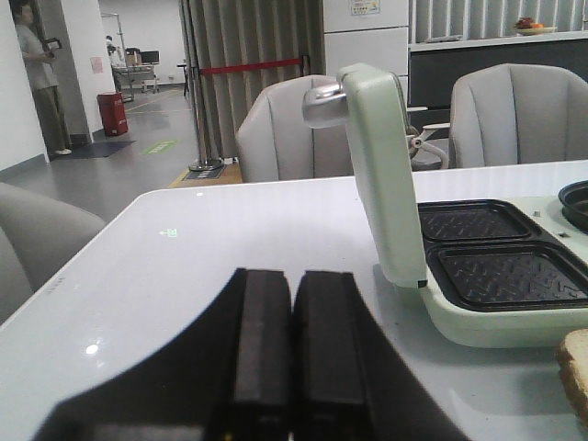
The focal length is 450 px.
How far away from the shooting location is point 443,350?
403 millimetres

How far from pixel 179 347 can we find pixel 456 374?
0.352 meters

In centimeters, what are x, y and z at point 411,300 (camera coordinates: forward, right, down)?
(45.7, 11.7, 10.2)

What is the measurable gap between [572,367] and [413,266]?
0.120m

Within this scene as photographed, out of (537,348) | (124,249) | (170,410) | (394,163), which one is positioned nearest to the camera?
(170,410)

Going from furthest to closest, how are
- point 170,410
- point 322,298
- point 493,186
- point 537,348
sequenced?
point 493,186
point 537,348
point 322,298
point 170,410

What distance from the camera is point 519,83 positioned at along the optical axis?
1375mm

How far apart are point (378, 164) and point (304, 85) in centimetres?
124.4

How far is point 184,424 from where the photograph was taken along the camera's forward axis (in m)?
0.062

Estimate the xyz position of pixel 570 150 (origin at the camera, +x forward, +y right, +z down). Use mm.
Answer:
(1332, 806, -146)

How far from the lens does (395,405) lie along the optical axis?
0.233ft

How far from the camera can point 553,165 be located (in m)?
0.915

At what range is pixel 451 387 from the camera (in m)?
0.361

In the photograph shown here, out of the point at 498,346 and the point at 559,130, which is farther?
the point at 559,130

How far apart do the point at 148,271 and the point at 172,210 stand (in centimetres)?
24.5

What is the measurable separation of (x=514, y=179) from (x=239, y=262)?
1.842 ft

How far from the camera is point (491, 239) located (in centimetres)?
48.3

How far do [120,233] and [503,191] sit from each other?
65.8cm

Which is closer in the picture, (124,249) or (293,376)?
(293,376)

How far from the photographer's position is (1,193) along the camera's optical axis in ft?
2.282

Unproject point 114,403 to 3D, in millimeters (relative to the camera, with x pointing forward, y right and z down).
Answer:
(65, -26, 29)

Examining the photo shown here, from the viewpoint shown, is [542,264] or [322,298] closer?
[322,298]

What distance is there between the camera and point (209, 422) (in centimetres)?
6.3
